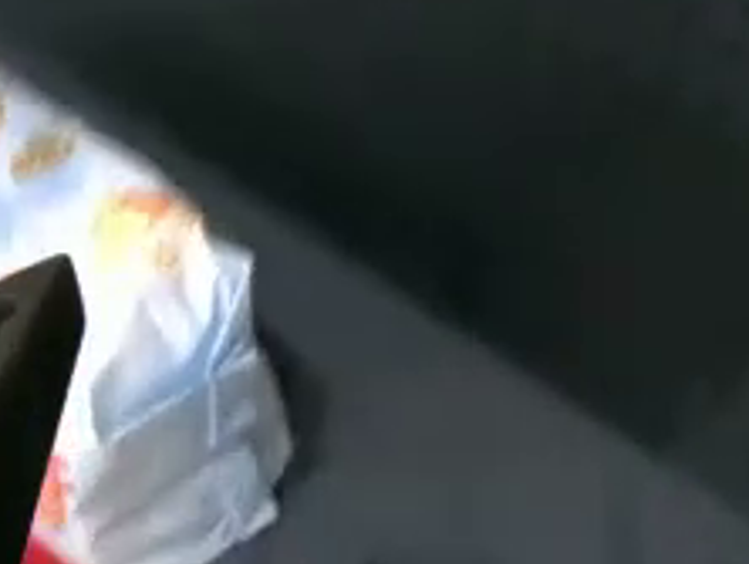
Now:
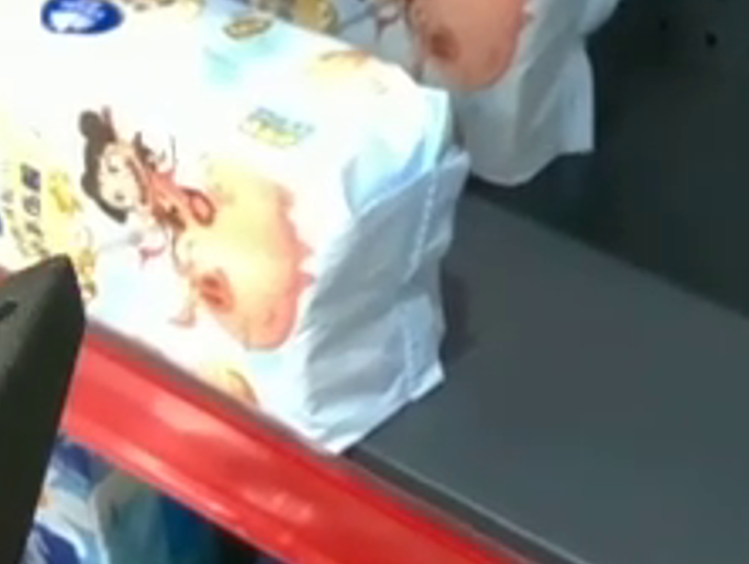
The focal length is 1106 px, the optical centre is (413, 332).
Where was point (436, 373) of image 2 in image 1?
[269, 511]
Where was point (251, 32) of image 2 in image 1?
[43, 165]
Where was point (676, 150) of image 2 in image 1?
[598, 219]
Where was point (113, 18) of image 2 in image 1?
out of view
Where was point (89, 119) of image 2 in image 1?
out of view
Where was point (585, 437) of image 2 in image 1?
out of view
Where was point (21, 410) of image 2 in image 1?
on the gripper
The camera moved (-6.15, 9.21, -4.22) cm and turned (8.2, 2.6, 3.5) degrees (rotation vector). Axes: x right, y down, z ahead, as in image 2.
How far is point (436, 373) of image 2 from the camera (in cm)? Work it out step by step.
In image 1: (269, 511)
Lens distortion: small
Corrected for the turn = (269, 511) rotated by (-8.2, -2.6, -3.5) degrees = (228, 691)
Shift in y = 691 - 373 = 318 px
Pixels from centre = 691 - 332 = 359 px
Depth = (focal length * move down - pixels from centre * move ahead) / shift = (1106 * 9.21 - 359 * (-4.22)) / 318 = (10186.26 - (-1514.98)) / 318 = 11701.24 / 318 = 36.8 cm
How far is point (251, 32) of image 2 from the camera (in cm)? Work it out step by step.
In image 1: (43, 165)
Lens distortion: small
Corrected for the turn = (43, 165) rotated by (-8.2, -2.6, -3.5) degrees = (-15, 348)
Shift in y = 348 - 32 = 316 px
Pixels from centre = 348 - 332 = 16 px
Depth = (focal length * move down - pixels from centre * move ahead) / shift = (1106 * 9.21 - 16 * (-4.22)) / 316 = (10186.26 - (-67.52)) / 316 = 10253.78 / 316 = 32.4 cm
